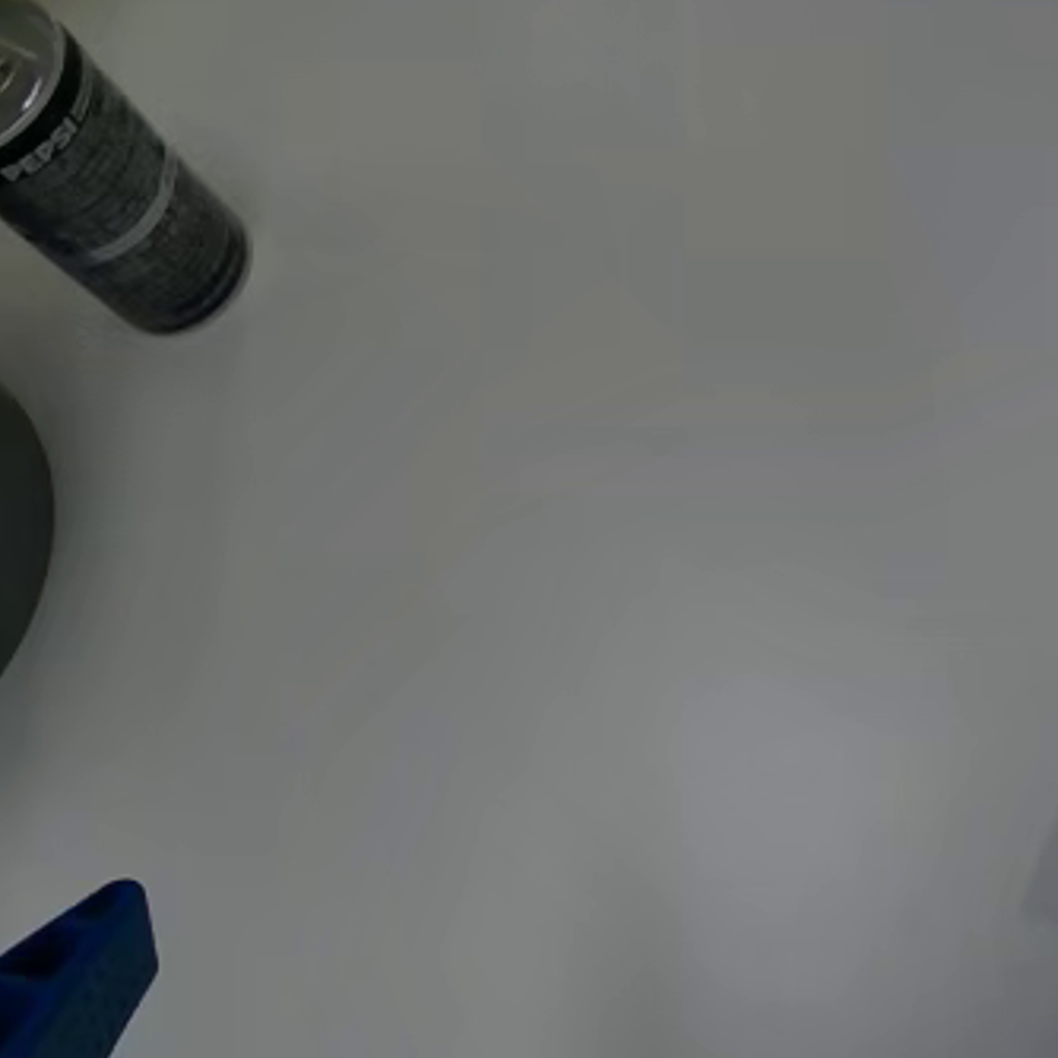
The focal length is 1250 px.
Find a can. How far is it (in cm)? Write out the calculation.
Position in the image: (71, 163)
Edges: (13, 228), (134, 107)
Apparent span = sqrt((134 - 13)^2 + (228 - 107)^2) = 171 px
True span ≈ 4.9 cm
Depth = focal length * true span / apparent span = 1250 * 4.9 / 171 = 35.8 cm
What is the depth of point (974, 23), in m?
0.39
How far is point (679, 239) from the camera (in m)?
0.39
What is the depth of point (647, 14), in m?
0.41
